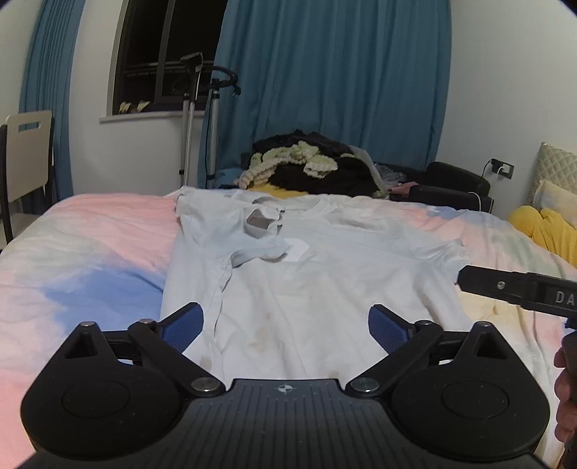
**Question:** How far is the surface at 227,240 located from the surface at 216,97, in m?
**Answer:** Looks like 1.016 m.

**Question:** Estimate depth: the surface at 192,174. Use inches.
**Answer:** Close to 55.3 in.

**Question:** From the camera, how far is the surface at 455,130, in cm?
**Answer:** Maybe 158.7 cm.

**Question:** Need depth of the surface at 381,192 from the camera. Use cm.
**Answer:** The camera is 139.7 cm from the surface at 381,192.

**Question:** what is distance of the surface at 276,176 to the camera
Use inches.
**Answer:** About 52.9 in.

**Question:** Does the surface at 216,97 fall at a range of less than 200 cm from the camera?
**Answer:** yes

